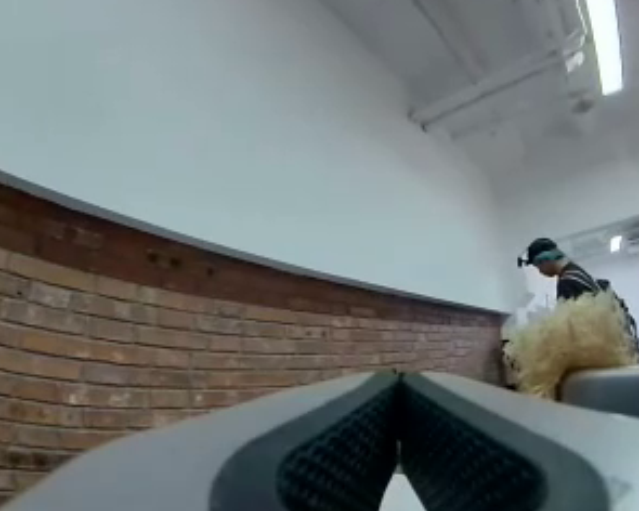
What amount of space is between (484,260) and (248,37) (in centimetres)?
256.9

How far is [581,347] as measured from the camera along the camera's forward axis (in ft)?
0.35

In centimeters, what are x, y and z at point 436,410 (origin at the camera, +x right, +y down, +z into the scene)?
(3.1, 4.5, 8.6)

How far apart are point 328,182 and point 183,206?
0.69 meters

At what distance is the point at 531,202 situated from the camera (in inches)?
123.88

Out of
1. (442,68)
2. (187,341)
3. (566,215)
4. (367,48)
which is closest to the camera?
(187,341)

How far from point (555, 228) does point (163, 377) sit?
3.66m

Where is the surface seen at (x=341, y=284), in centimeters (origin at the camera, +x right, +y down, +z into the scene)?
(10.2, 14.3, 160.2)

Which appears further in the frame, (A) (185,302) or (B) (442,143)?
(B) (442,143)

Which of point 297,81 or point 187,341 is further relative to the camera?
point 297,81

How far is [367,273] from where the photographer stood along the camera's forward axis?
152.9 centimetres

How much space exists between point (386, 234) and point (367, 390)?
1665 mm

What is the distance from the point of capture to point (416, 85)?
2.41 m

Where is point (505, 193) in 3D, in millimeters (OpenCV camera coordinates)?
(2153, -696, 3348)

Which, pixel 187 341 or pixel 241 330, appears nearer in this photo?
pixel 187 341

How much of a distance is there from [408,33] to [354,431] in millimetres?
2550

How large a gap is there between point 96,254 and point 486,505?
1092 mm

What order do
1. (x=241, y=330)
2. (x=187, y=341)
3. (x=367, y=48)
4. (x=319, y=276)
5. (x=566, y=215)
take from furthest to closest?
(x=566, y=215) > (x=367, y=48) > (x=319, y=276) > (x=241, y=330) > (x=187, y=341)

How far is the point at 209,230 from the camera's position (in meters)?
1.03

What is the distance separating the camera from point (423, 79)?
234.9cm

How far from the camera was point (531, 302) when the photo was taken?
3.28m

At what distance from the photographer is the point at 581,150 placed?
2758mm

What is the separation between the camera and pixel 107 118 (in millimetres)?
848
